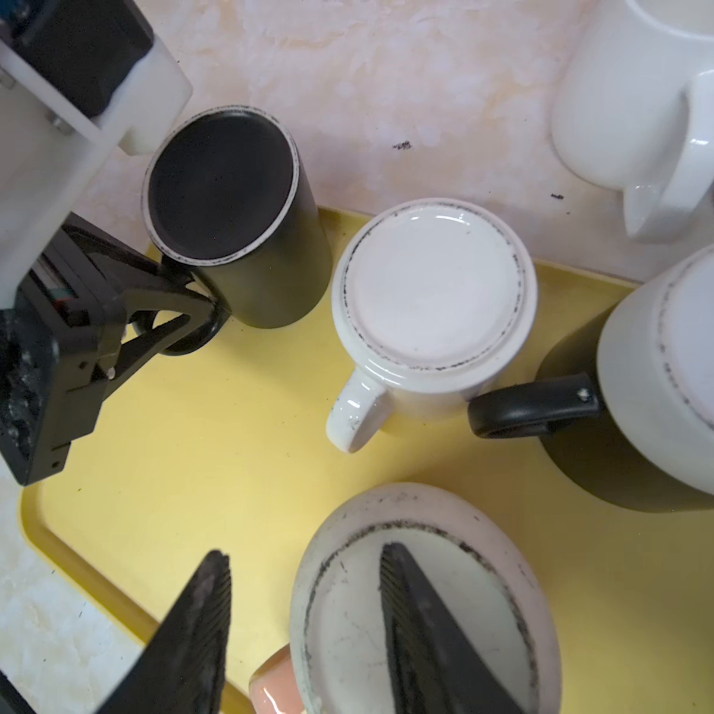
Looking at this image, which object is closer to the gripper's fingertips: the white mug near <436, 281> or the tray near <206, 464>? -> the white mug
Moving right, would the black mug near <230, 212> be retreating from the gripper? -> no
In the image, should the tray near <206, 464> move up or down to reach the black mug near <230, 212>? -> up
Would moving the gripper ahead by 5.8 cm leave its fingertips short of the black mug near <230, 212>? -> yes
